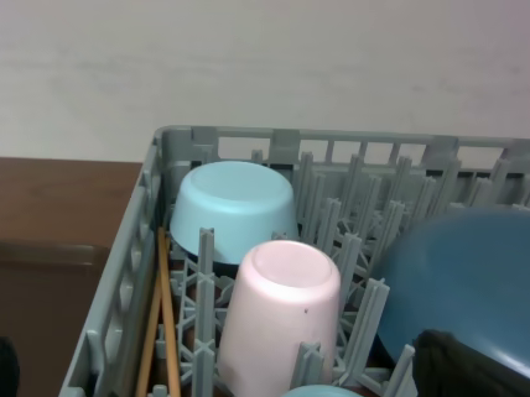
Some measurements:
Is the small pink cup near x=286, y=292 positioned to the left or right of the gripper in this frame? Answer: right
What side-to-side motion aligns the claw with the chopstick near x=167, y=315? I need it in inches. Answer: left 1.2 in
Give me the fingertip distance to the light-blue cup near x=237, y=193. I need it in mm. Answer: 242 mm
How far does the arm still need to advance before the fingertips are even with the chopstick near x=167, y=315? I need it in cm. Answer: 17.6 cm
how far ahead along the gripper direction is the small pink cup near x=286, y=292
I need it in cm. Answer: 10.2 cm
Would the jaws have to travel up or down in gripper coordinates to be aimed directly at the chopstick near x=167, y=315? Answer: down
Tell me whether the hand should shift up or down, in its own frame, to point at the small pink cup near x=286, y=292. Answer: down
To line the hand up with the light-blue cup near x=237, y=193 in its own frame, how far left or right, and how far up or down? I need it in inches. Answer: right 0.9 in, down 1.8 in
